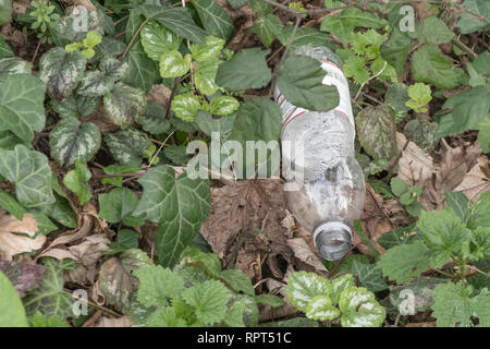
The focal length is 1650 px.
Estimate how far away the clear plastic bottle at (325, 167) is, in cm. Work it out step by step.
Endpoints: (302, 45), (339, 260)
True span ≈ 18.0 cm
Span in pixels = √((339 - 302)² + (260 - 45)²) = 218 px
Depth = focal length × true span / span in pixels = 1650 × 18.0 / 218 = 136.2 cm
